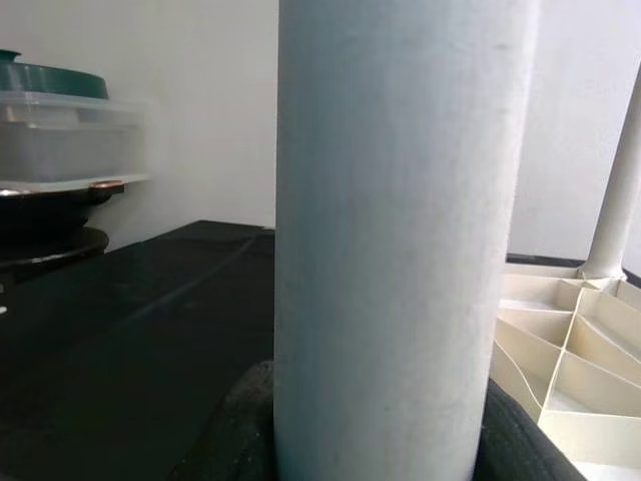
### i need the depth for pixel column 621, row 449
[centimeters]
23.5

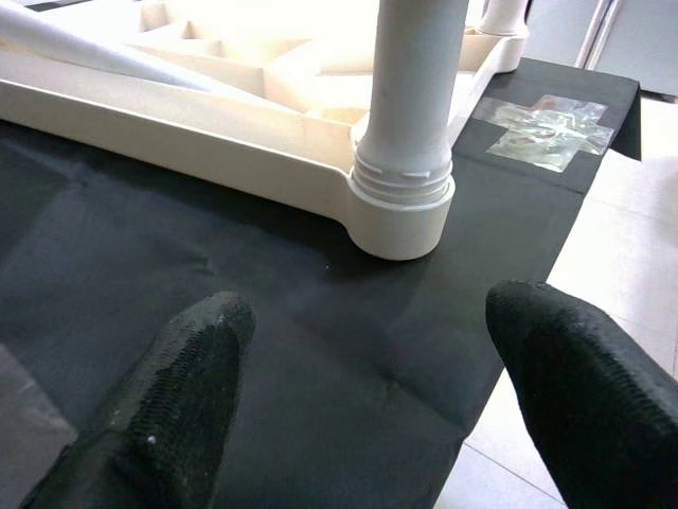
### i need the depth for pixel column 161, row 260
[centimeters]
21.8

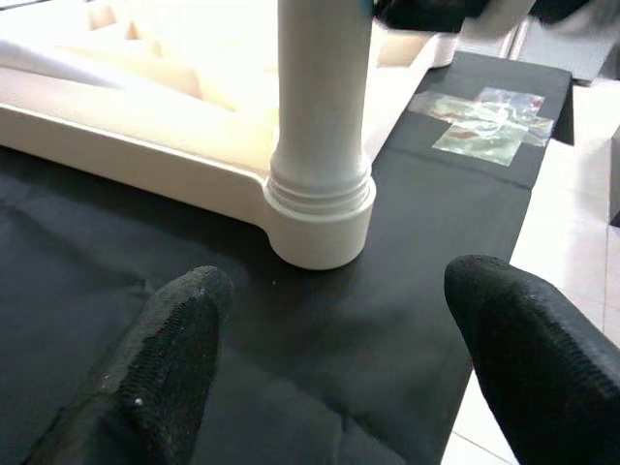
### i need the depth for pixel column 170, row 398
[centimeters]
6.3

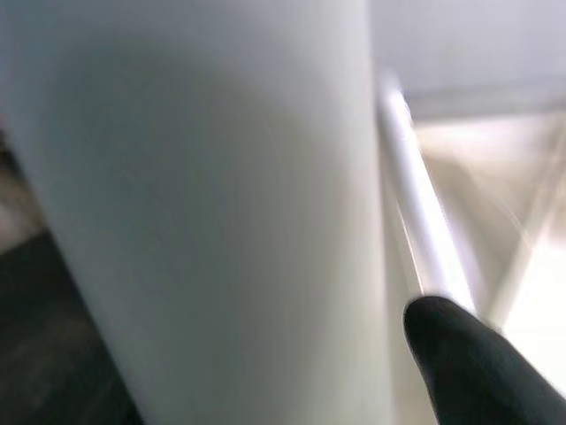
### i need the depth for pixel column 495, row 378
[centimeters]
6.6

